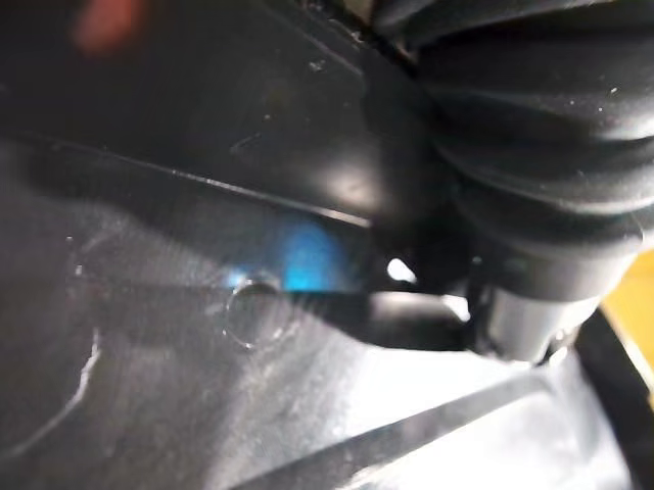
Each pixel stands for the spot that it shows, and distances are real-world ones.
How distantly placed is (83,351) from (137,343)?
0.010 m

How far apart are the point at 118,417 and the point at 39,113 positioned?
2.75 inches

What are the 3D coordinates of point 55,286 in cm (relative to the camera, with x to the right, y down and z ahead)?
(-6.2, 0.7, 6.7)

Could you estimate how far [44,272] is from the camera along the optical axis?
67mm

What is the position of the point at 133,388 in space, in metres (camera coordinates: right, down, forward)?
(-0.046, 0.030, 0.069)

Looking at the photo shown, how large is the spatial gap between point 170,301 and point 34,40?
0.195 feet

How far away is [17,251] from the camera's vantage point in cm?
6.5

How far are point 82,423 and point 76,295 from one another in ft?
0.088

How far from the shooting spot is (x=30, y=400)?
0.194 feet

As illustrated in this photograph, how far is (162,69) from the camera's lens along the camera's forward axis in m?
0.064

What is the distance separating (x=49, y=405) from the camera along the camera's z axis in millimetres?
61

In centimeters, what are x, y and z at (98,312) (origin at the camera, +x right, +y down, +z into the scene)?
(-5.4, 1.3, 7.0)

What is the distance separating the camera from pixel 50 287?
67 mm

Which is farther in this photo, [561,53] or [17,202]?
[17,202]

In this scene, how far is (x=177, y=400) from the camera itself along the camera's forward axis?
0.234ft

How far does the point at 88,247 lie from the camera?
71mm

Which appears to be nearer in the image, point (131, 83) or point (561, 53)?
point (561, 53)

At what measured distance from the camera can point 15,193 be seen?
0.220 ft

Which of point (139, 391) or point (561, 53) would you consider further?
point (139, 391)

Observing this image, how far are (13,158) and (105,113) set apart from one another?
0.074 ft
